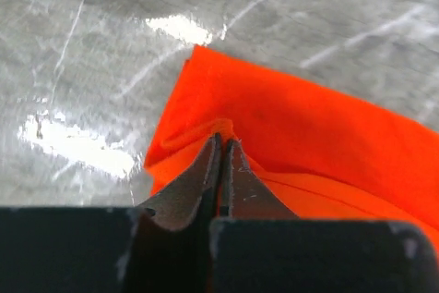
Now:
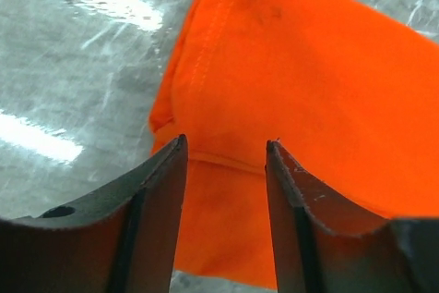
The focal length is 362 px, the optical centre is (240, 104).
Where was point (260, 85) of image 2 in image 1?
hidden
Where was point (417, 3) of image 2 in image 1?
[427, 105]
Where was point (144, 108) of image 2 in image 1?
hidden
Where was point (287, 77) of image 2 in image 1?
hidden
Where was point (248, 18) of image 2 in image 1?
hidden
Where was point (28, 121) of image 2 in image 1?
hidden
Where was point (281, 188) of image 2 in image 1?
on the gripper
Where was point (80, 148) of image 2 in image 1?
hidden
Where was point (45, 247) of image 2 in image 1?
on the gripper
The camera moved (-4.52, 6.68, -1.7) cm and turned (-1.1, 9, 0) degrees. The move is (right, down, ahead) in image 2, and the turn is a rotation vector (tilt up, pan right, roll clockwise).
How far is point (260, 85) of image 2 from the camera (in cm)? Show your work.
In image 1: hidden, so can't triangulate
Estimated depth ≈ 21.7 cm
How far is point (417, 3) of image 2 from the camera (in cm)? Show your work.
In image 1: (427, 105)
Lens distortion: small
Corrected for the turn = (427, 105) rotated by (1.1, -9, 0) degrees = (360, 98)
Shift in y = 98 - 3 = 95 px
Pixels from centre = 98 - 104 = -6 px
Depth = (focal length × move down - pixels from centre × move ahead) / shift = (362 × 6.68 - (-6) × (-1.7)) / 95 = (2418.16 - 10.2) / 95 = 2407.96 / 95 = 25.3 cm
